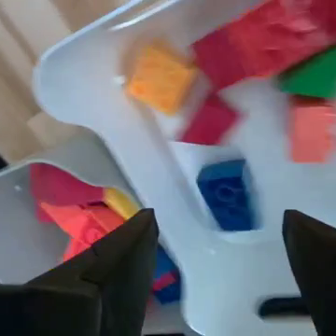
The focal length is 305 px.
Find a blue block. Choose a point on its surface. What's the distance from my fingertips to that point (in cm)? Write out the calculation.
Where the fingertips would meet: pixel (226, 222), depth ~ 10.9 cm
Blue block: pixel (225, 195), depth ~ 20.9 cm
Ahead = object depth - fingertip depth = 20.9 - 10.9 = 10.0 cm
Right of the fingertips ~ 0.9 cm
Down from the fingertips ~ -0.1 cm
Total distance = sqrt(ahead**2 + right**2 + down**2) = sqrt(10.0**2 + 0.9**2 + (-0.1)**2) = 10.0 cm
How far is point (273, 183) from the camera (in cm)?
22.0
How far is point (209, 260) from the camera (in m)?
0.227
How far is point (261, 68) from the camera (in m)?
0.157
